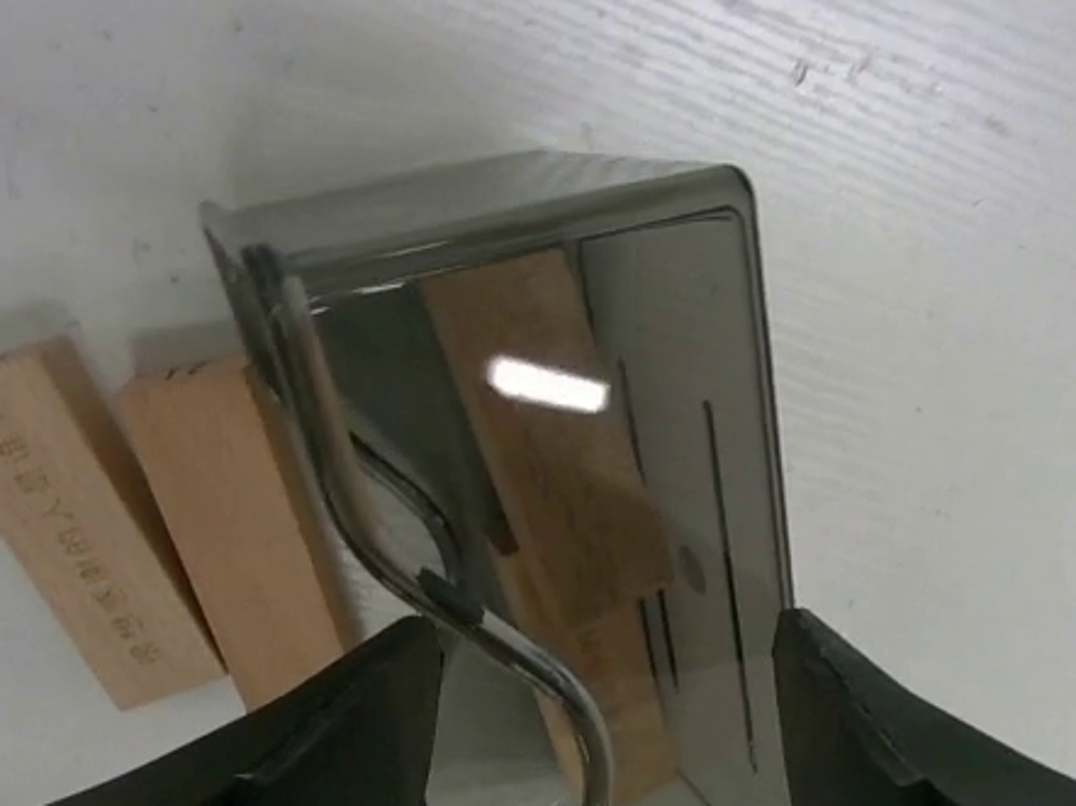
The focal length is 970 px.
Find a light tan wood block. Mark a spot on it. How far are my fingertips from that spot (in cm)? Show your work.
Where the fingertips would meet: at (606, 633), depth ≈ 14.9 cm
Light tan wood block: at (20, 422), depth ≈ 17.3 cm
Ahead = object depth − fingertip depth = 17.3 − 14.9 = 2.4 cm
Right of the fingertips ≈ -10.8 cm
Down from the fingertips ≈ -3.5 cm
Straight-line distance = √(ahead² + right² + down²) = √(2.4² + (-10.8)² + (-3.5)²) = 11.6 cm
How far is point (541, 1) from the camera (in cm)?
17.1
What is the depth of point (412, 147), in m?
0.18
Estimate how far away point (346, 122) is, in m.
0.17
